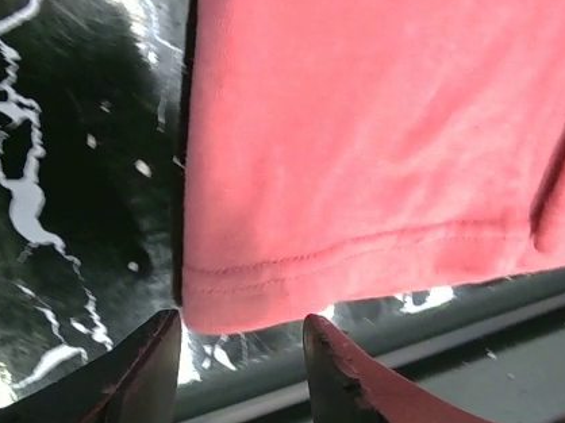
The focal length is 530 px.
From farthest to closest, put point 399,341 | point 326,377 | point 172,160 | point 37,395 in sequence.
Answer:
point 399,341 > point 172,160 > point 326,377 > point 37,395

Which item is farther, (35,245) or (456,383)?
(456,383)

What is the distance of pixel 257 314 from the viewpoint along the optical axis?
16.5 centimetres

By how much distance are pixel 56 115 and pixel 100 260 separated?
0.042 metres

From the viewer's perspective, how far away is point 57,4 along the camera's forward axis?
0.115 m

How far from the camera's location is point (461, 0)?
155mm

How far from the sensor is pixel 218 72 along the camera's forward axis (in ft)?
0.433

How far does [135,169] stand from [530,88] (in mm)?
130

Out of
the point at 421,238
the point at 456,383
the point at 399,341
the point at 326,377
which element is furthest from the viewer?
the point at 456,383

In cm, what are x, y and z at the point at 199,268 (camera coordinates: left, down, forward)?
(2.4, 1.7, 15.3)

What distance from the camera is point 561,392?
0.301 metres

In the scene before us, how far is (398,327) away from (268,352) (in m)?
0.061

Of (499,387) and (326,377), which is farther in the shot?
(499,387)

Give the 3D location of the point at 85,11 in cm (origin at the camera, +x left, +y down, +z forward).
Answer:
(4.4, -4.4, 11.8)

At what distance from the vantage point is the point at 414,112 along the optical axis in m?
0.163

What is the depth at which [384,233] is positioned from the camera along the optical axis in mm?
177

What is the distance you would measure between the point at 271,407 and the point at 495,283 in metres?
0.111

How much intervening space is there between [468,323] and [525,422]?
0.103 metres

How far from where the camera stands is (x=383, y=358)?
0.741 feet

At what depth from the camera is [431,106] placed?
165 mm

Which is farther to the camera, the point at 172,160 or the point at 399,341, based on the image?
the point at 399,341

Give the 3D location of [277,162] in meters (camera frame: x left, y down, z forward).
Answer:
(0.002, -0.013, 0.149)

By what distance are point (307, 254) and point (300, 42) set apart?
6.3 cm
